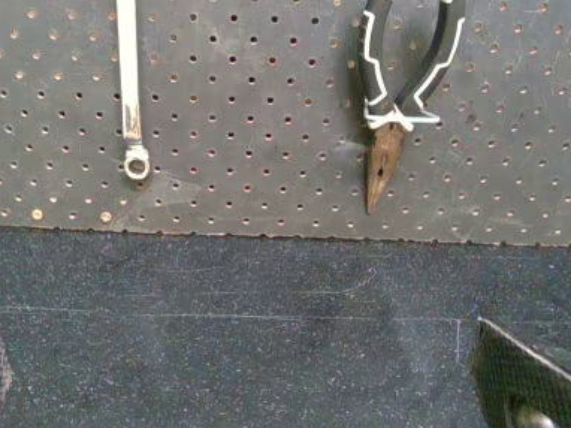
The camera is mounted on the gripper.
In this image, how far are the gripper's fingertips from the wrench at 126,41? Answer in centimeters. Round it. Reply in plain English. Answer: I estimate 25 cm.
